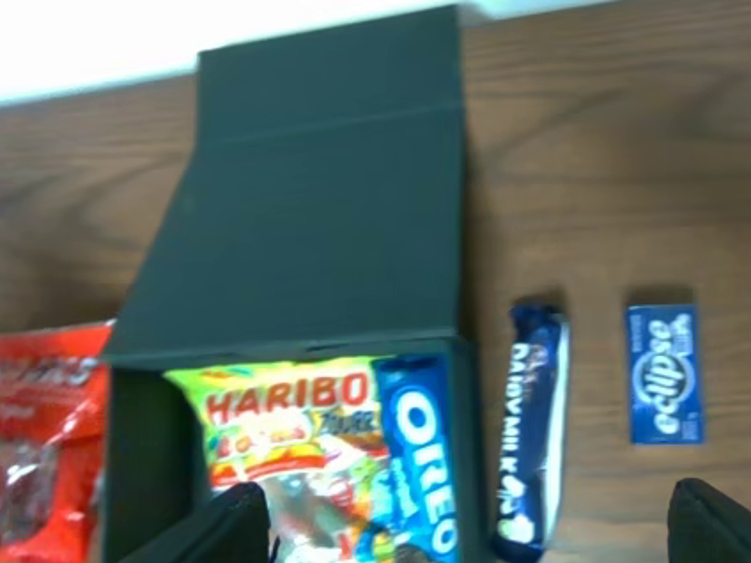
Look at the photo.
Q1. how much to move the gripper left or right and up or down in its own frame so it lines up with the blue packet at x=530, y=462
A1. You'd move 1.5 inches right and 5.4 inches down.

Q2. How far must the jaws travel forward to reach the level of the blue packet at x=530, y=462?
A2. Estimated 7.3 inches.

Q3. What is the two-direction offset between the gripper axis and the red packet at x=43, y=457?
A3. Move the gripper 10.5 inches left and 6.3 inches down.

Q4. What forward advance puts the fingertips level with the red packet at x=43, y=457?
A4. Looks like 8.6 inches.

